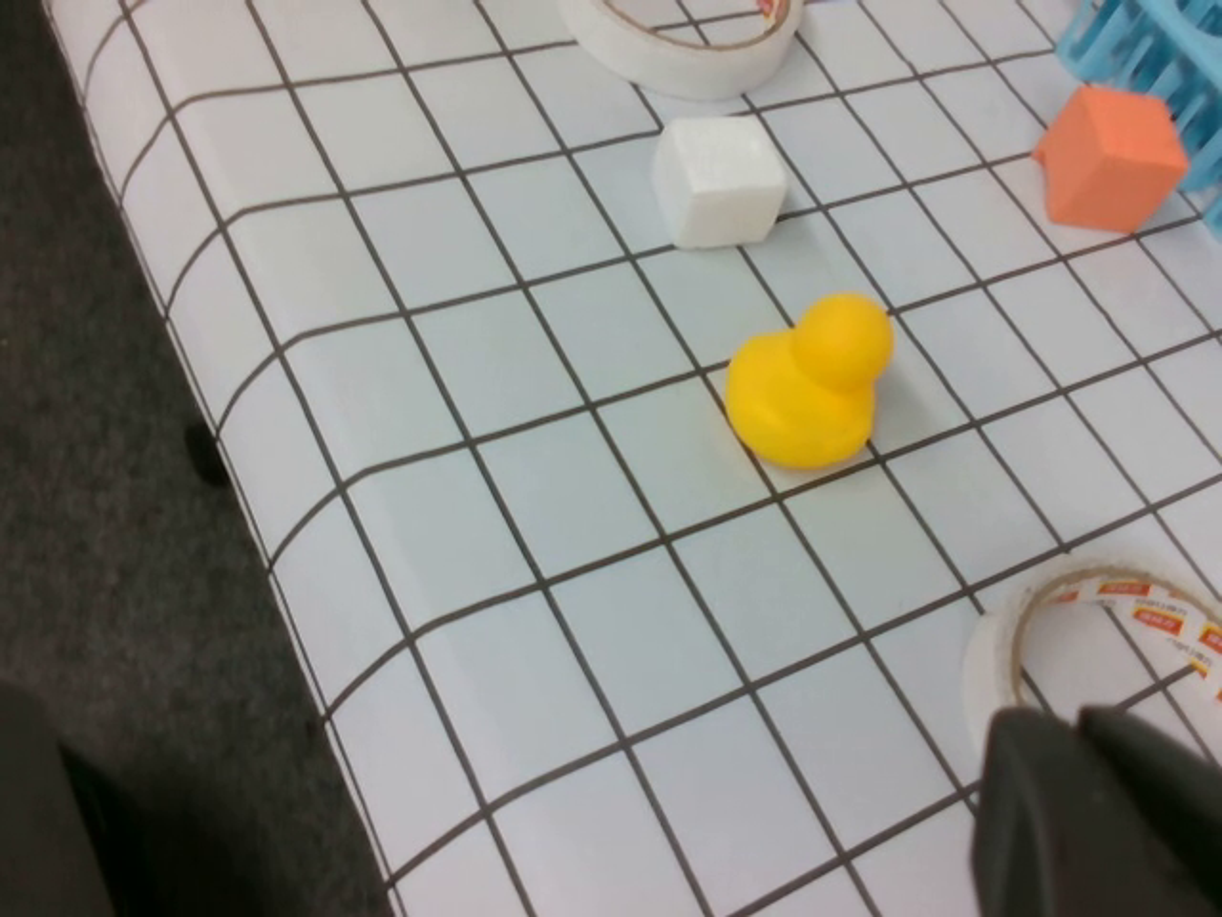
Question: Taking the top-left corner as the origin, which would have the maximum y pixel coordinate, the orange cube at (1108, 153) or the yellow duck?
Answer: The yellow duck

Question: To touch the orange cube at (1108, 153) and then the yellow duck, should the gripper travel to the left or right?
Answer: Left

Question: Taking image rows numbered from the bottom, is the row of the orange cube at (1108, 153) minus the row of the yellow duck positive or negative?
Answer: Positive

Question: If you had to point to where the yellow duck is, would you point left or right of centre?
Answer: Right

Question: In a mirror-image copy of the picture, is the white cube at (715, 180) farther right than the orange cube at (1108, 153)?
Answer: Yes

